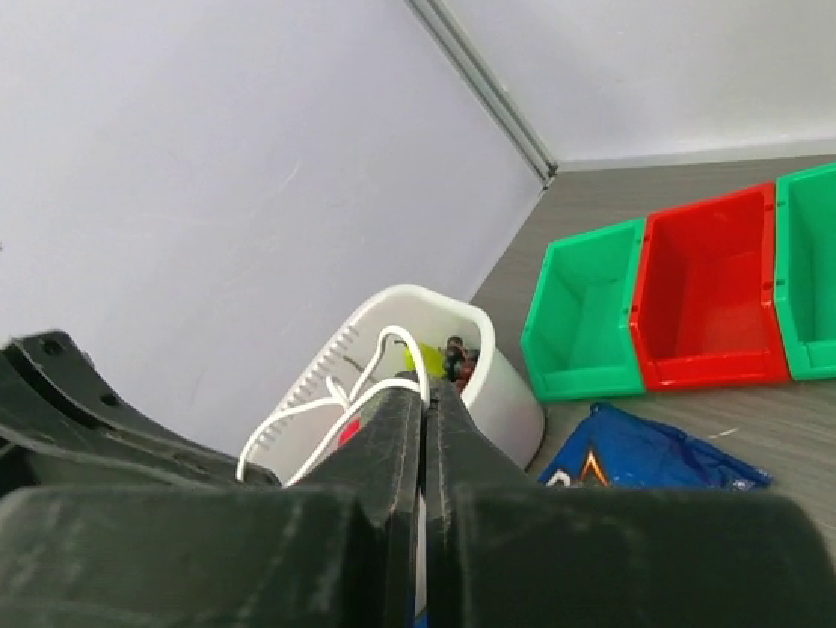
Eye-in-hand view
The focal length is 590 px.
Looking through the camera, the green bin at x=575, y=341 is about 26.3 in away.
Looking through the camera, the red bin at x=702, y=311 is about 23.0 in away.
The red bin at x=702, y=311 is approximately 4.5 in in width.
